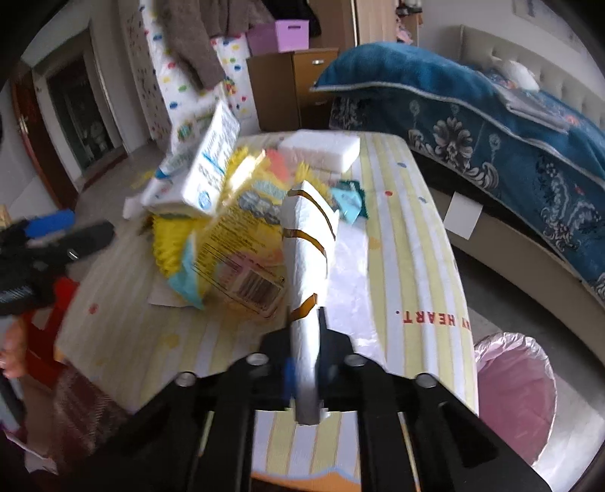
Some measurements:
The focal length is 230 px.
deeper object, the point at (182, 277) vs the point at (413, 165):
The point at (413, 165)
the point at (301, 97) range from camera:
1.14m
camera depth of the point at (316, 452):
0.10m
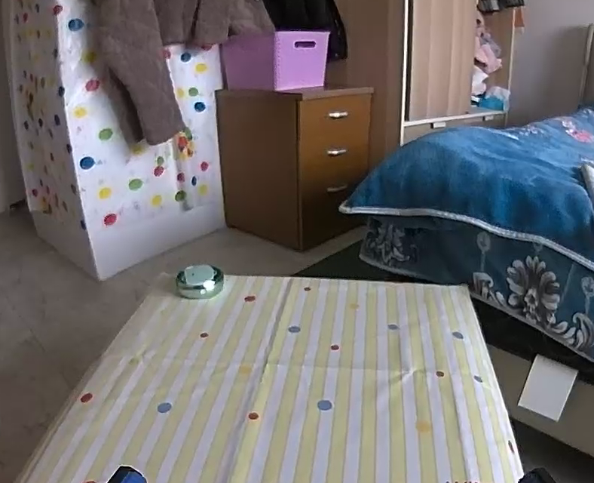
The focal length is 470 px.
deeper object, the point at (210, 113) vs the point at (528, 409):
The point at (210, 113)
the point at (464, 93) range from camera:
2.03m
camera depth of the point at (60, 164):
1.55m
